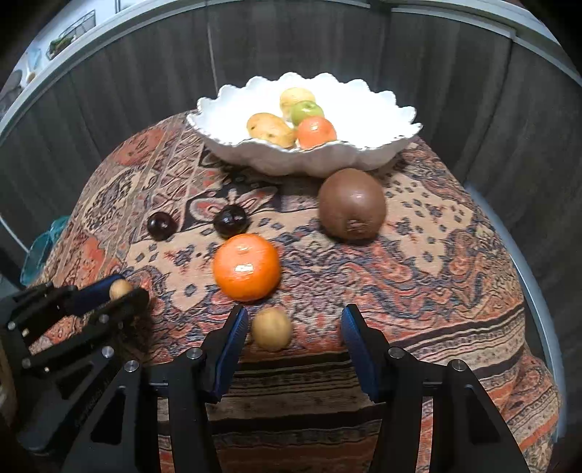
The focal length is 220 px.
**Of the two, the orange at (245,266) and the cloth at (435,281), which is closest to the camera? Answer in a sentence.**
The nearer one is the orange.

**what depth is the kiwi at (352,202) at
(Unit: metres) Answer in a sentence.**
I'd say 0.152 m.

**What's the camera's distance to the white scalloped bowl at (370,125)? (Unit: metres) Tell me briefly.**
Estimated at 0.275 m.

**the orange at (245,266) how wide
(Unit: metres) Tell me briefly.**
Maybe 0.043 m.

